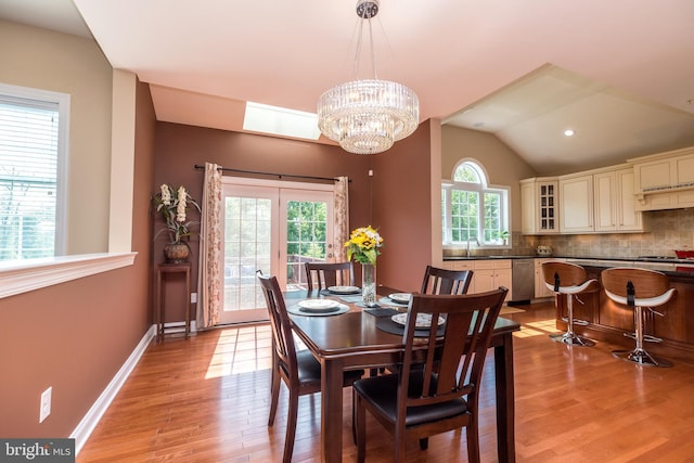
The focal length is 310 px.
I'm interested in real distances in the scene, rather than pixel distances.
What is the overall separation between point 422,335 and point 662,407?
7.07 feet

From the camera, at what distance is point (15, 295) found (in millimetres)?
1165

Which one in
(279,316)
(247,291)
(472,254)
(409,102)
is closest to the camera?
(279,316)

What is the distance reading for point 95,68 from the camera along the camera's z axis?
284 centimetres

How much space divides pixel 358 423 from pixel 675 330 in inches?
135

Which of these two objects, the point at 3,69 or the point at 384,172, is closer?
the point at 3,69

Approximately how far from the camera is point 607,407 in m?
2.17

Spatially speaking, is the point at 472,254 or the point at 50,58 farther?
the point at 472,254

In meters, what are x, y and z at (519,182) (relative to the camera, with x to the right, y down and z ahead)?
(3.41, -0.96, 6.07)

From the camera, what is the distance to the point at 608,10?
189 centimetres

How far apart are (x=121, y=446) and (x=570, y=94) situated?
20.1ft

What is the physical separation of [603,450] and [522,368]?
1140 mm

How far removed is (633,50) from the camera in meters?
2.31

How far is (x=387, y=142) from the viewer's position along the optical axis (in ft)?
7.36

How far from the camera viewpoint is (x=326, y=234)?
4.73 m

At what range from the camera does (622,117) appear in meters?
4.61

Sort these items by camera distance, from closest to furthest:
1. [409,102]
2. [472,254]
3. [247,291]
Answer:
[409,102] < [247,291] < [472,254]

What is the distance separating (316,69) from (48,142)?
8.07 feet

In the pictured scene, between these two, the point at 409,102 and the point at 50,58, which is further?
the point at 50,58

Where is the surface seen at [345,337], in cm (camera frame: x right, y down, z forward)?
(-1, 49, 143)

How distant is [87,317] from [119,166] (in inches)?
53.4

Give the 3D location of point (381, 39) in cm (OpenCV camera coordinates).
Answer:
(25, -138, 222)

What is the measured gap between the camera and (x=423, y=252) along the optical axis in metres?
3.76
